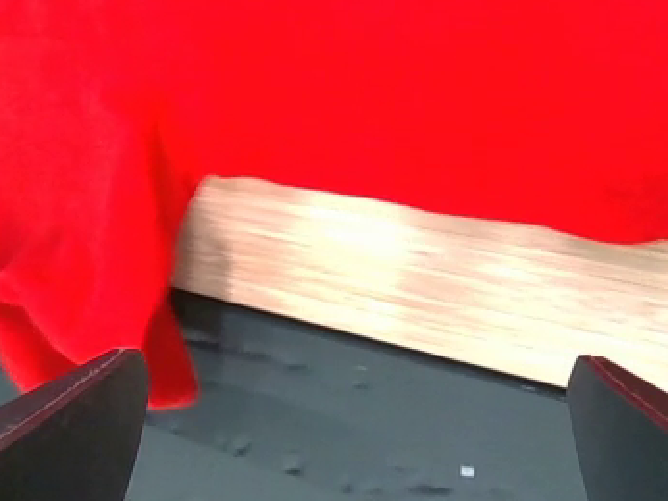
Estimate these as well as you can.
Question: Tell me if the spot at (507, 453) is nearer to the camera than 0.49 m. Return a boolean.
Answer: true

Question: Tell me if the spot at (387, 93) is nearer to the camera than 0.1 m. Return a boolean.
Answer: false

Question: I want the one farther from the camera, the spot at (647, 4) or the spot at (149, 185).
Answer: spot at (149, 185)

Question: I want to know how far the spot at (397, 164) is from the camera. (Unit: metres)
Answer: 0.253

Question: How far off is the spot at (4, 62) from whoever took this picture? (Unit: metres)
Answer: 0.327

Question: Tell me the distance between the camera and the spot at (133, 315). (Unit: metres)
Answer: 0.285

